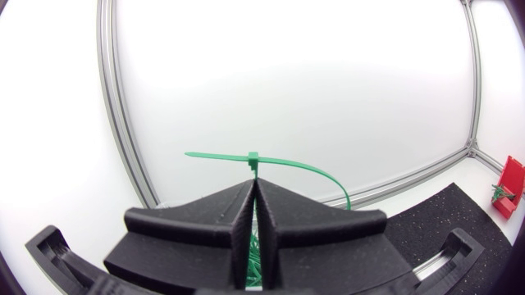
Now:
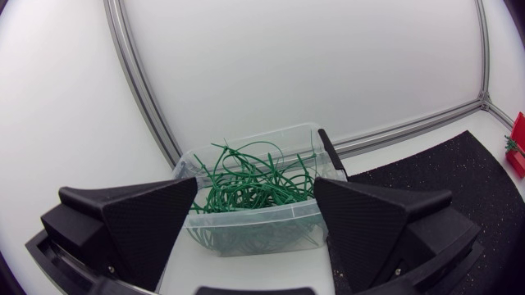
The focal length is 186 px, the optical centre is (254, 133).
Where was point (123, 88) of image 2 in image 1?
[100, 126]
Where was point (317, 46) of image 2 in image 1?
[310, 106]
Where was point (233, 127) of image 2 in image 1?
[212, 182]
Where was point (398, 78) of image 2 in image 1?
[387, 137]
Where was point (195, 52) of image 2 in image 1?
[179, 98]
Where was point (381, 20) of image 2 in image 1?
[377, 78]
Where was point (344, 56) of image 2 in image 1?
[336, 118]
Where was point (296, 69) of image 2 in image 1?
[285, 129]
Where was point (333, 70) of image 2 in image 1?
[323, 131]
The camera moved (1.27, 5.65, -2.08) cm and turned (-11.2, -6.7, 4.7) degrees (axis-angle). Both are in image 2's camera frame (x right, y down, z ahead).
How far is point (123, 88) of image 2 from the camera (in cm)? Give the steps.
Same point in image 1: (100, 126)
Lens distortion: too large to triangulate
Depth: about 36.6 cm
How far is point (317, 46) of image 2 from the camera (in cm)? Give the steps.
Same point in image 1: (310, 106)
Lens distortion: too large to triangulate
Depth: about 38.4 cm
